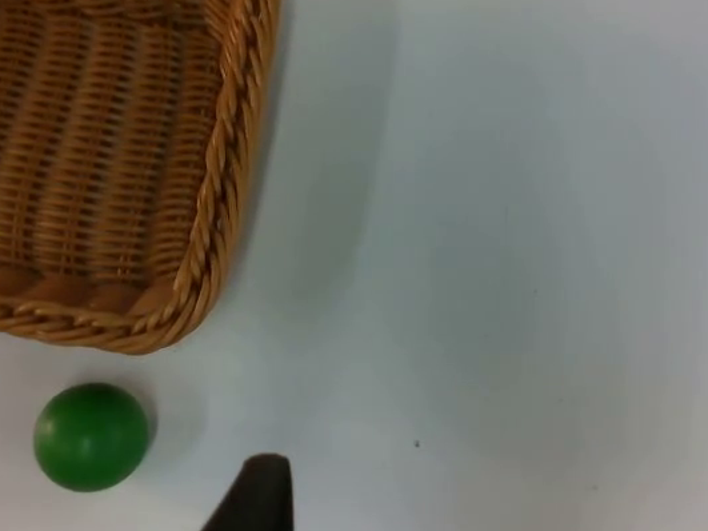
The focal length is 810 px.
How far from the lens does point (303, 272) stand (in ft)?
1.200

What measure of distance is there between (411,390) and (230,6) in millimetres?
187

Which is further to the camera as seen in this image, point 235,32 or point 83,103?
point 83,103

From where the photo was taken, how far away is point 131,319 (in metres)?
0.297

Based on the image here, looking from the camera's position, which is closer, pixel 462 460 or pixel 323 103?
pixel 462 460

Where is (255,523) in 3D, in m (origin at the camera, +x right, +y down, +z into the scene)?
(-0.011, 0.030, 0.093)

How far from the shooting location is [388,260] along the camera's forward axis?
0.366 metres

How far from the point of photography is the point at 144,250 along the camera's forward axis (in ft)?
1.169

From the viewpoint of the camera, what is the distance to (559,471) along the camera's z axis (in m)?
0.339

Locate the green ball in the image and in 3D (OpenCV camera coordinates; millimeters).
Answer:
[91,438], at (-103, 68, 314)

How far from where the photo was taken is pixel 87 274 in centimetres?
35.6

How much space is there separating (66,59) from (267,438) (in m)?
0.199

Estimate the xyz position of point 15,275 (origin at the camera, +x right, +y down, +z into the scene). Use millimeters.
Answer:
(-143, 4, 341)

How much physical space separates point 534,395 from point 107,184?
0.209 meters

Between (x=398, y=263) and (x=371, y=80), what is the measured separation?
0.092 meters

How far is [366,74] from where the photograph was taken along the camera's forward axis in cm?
39.3

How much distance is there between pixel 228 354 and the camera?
1.169 ft
